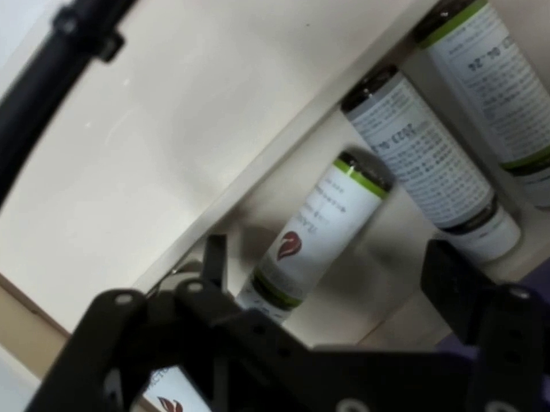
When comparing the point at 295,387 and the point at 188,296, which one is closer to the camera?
the point at 295,387

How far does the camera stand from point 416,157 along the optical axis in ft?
0.47

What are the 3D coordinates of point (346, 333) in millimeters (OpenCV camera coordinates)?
(32, 57, 189)

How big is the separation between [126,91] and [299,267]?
0.10 metres

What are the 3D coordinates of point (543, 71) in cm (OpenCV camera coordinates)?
(9.8, -4.9, 16.0)

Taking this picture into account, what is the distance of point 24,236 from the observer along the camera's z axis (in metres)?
0.18

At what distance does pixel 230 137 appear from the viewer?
6.67 inches

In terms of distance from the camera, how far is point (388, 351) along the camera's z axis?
0.322 ft

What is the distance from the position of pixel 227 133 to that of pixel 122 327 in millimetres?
94

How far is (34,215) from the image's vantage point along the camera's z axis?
180mm

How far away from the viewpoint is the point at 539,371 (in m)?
0.09

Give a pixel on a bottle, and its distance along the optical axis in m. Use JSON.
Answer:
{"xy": [420, 154], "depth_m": 0.143}

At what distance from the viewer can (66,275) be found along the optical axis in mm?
186

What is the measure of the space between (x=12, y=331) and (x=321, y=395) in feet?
0.54

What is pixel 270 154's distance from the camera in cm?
16.5

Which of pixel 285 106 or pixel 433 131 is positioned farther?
pixel 285 106

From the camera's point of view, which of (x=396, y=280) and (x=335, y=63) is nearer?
(x=335, y=63)

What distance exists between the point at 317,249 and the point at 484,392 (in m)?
0.09
